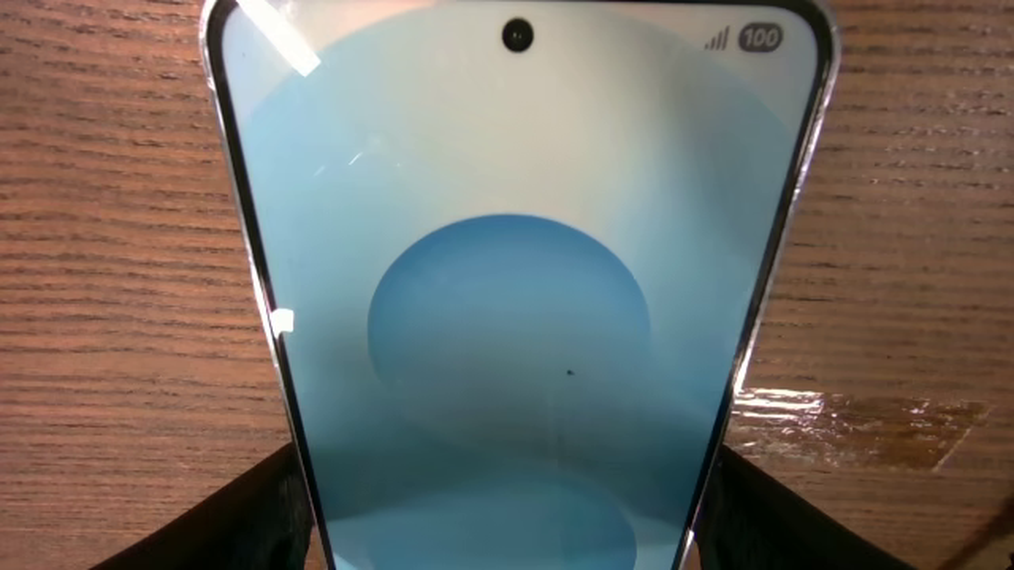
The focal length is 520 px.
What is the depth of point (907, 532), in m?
0.109
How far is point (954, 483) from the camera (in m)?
0.102
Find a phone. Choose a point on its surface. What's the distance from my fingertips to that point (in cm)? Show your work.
Where the fingertips would meet: at (502, 468), depth ≈ 9.5 cm
Phone: at (518, 163), depth ≈ 6.2 cm
Forward = object depth − fingertip depth = 6.2 − 9.5 = -3.3 cm
Right of the fingertips ≈ 0.2 cm
Down from the fingertips ≈ -4.8 cm
Total distance = √(forward² + right² + down²) = √((-3.3)² + 0.2² + (-4.8)²) = 5.8 cm
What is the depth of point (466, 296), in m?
0.070
